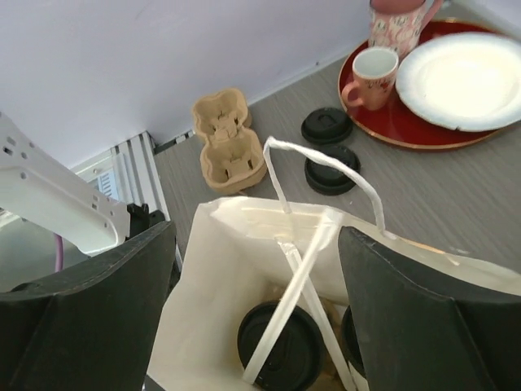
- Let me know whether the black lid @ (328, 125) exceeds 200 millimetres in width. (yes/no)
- no
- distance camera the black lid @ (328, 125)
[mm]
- The z-distance from the camera to the black lid @ (328, 125) is 544 millimetres.
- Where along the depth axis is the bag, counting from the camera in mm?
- Relative to the camera, the bag sits at a depth of 281 millimetres.
